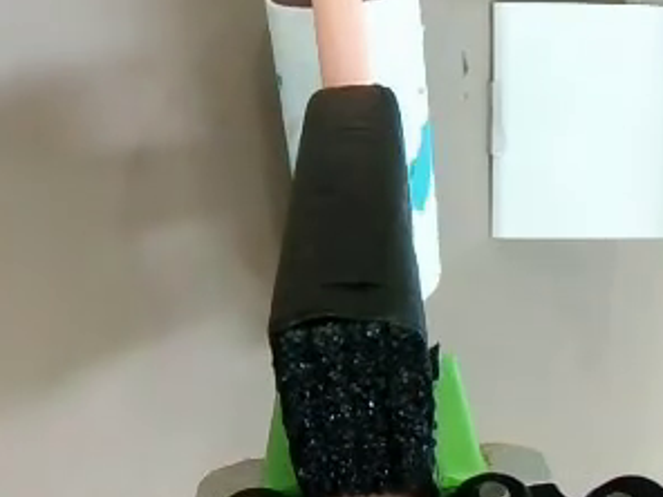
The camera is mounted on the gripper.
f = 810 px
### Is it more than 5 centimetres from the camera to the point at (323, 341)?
yes

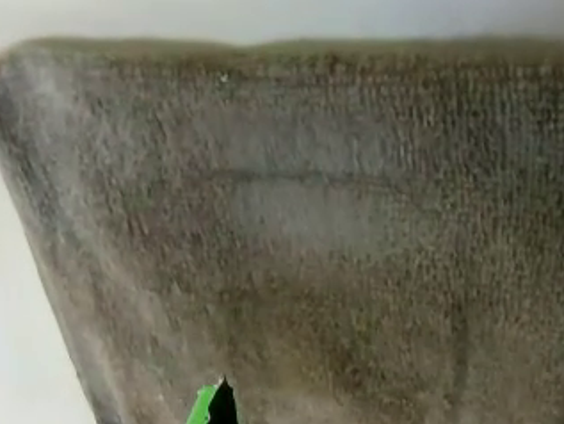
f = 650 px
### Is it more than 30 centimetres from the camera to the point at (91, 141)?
no

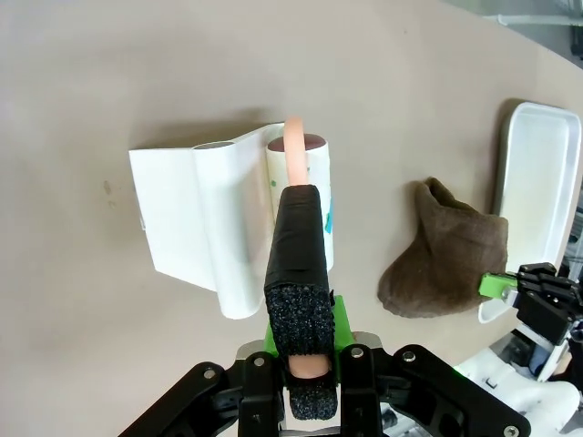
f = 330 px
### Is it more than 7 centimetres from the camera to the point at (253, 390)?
yes

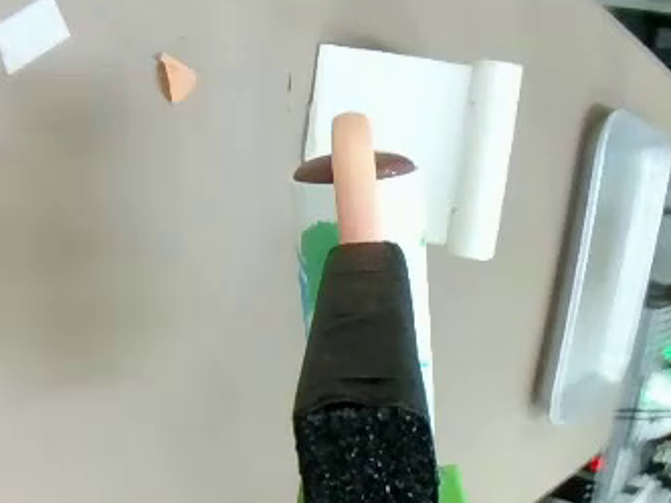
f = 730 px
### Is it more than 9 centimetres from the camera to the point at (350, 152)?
yes

